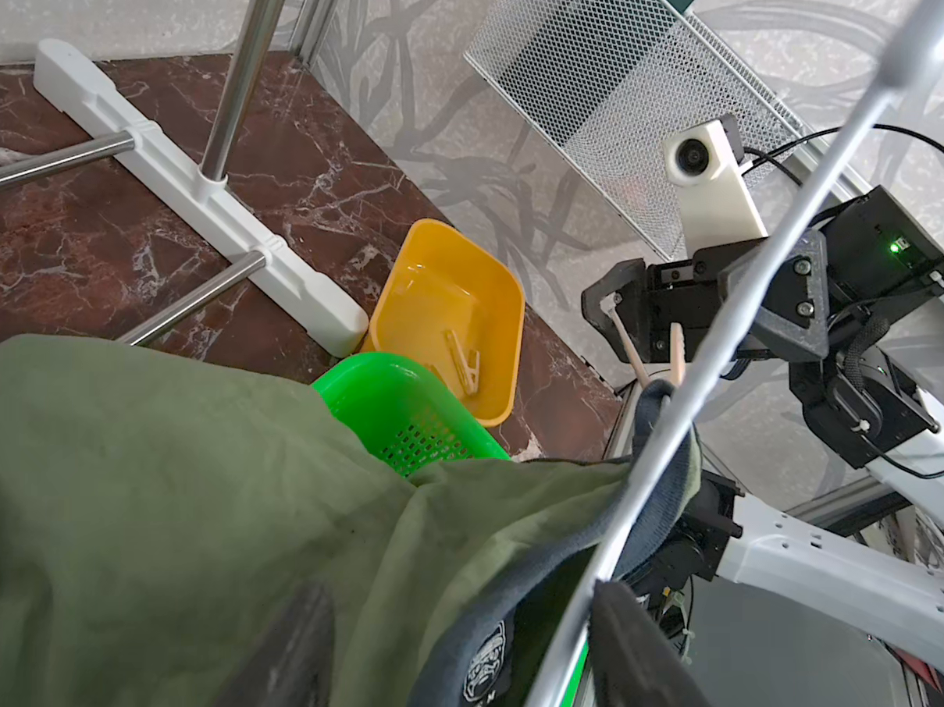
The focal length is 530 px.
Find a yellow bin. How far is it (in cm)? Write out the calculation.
Location: (450, 290)
Endpoints: (389, 277), (518, 358)
Span in the image = √((518 - 389)² + (358 - 277)²) = 152 px
Actual span ≈ 17.8 cm
Distance = focal length × actual span / span in the image = 530 × 17.8 / 152 = 62.1 cm
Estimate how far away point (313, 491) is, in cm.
29.7
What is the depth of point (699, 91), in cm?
57.1
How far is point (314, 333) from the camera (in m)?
0.514
